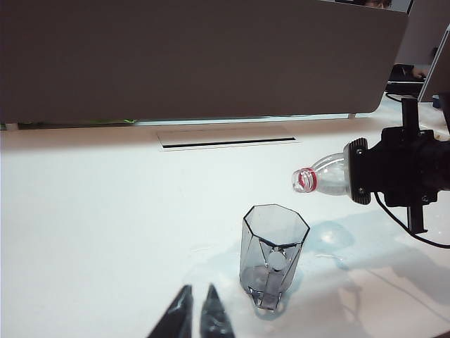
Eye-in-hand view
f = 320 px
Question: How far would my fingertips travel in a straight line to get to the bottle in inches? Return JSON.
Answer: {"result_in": 13.5}

